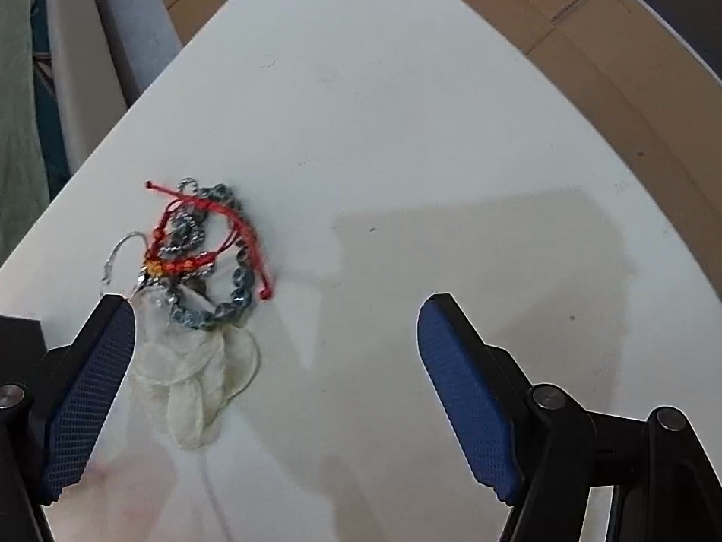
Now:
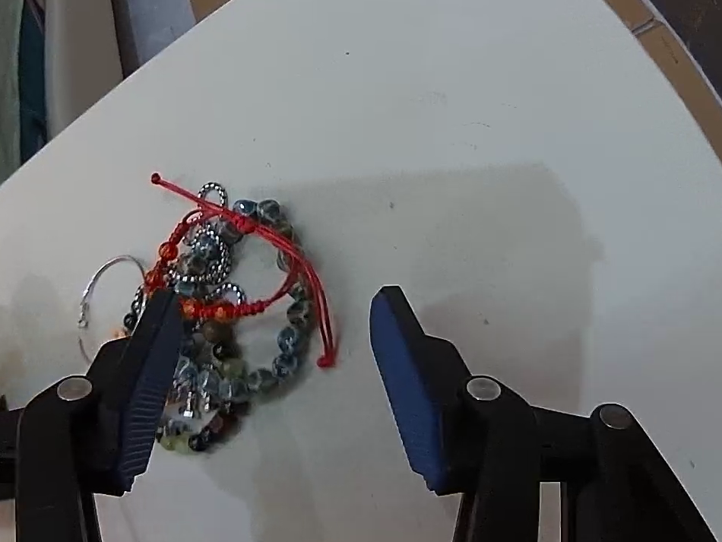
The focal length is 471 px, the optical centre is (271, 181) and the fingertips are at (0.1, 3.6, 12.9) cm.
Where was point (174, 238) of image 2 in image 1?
[162, 224]
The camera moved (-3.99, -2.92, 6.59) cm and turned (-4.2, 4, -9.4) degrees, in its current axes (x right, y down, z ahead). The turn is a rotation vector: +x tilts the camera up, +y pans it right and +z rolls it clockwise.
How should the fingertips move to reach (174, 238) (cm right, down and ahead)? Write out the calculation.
Match in image 1: (162, 224)
Lens distortion: small
Corrected for the turn = (162, 224) rotated by (4.2, -4, 9.4) degrees = (124, 169)
Disparity in y = 169 - 238 = -69 px
Pixels from centre = 169 - 181 = -12 px
Depth = (focal length × move down - pixels from centre × move ahead) / disparity = (471 × (-2.92) - (-12) × 6.59) / (-69) = (-1375.32 - (-79.08)) / (-69) = -1296.24 / (-69) = 18.8 cm
Right of the camera = (x - centre x) × depth / focal length = (174 - 271) × 18.8 / 471 = -3.9 cm
Down from the camera = (y - centre y) × depth / focal length = (238 - 181) × 18.8 / 471 = 2.3 cm
Offset = (right, down, depth) - fingertips = (-3.9, 2.3, 18.8) - (0.1, 3.6, 12.9) = (-4.0, -1.3, 5.9) cm
Between the fingers? no
